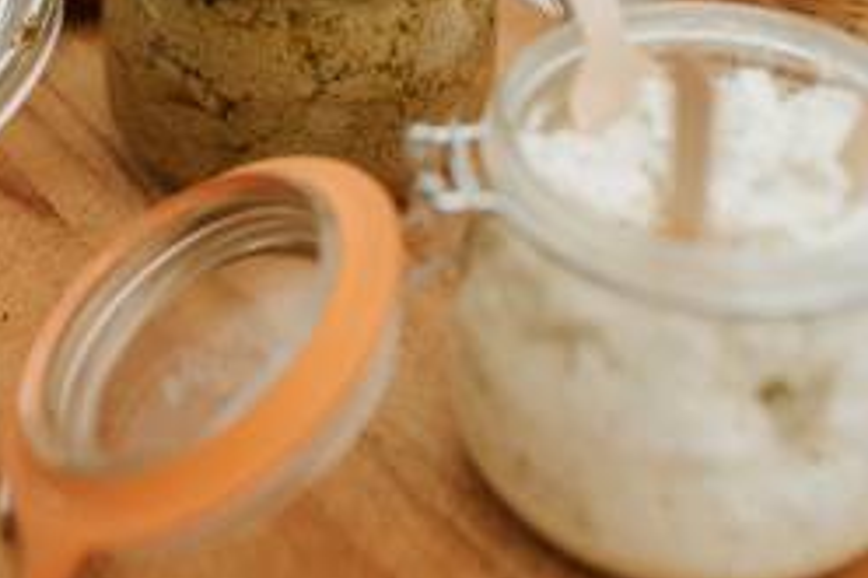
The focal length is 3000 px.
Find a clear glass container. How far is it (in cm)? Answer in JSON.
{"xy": [701, 334], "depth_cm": 60.9}
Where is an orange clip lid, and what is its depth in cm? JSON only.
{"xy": [197, 366], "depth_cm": 64.8}
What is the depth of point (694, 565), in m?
0.636
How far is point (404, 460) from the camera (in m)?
0.697
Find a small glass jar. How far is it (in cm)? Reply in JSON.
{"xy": [295, 12], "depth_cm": 72.2}
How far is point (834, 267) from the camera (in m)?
0.603
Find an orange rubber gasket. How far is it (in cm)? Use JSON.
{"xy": [236, 446], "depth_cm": 59.7}
